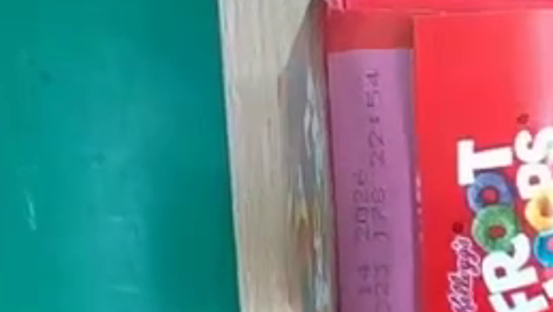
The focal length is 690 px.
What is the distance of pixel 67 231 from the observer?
0.265m

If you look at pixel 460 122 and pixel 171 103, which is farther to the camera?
pixel 171 103

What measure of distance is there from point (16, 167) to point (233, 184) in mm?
88

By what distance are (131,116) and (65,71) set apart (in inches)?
1.03

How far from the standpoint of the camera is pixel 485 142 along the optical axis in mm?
100

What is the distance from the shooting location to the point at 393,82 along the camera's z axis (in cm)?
10.1

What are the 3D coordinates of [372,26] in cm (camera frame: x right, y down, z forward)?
(1.4, -1.8, 10.2)

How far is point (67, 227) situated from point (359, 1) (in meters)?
0.190

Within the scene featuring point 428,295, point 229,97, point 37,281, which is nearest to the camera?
point 428,295

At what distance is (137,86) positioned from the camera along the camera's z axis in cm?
26.7

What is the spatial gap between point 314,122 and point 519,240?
3.8cm

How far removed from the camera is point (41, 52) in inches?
10.50

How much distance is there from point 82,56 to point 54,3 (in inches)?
0.77

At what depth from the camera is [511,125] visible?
10.0cm

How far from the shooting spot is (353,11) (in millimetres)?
102

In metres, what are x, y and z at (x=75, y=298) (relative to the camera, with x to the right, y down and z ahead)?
(-0.071, 0.052, 0.265)

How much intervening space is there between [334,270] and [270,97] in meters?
0.123

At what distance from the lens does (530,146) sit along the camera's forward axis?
0.100 metres

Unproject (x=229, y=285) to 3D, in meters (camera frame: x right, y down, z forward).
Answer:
(-0.017, 0.048, 0.266)

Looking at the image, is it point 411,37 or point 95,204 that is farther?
point 95,204

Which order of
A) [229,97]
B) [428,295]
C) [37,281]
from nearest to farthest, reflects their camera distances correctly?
[428,295]
[229,97]
[37,281]

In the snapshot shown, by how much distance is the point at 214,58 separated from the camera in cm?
26.8
